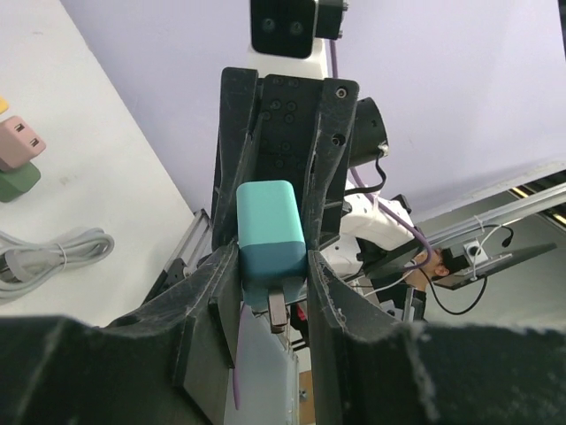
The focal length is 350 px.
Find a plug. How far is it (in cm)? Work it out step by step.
Position in the image: (22, 145)
Edges: (22, 120), (22, 164)
Span in the image = 164 - 120 = 44 px
Actual span ≈ 4.4 cm
Depth = focal length * actual span / span in the image = 350 * 4.4 / 44 = 35.0 cm
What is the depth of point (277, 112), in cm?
22.0
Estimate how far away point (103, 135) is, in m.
0.588
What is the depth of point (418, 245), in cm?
50.3
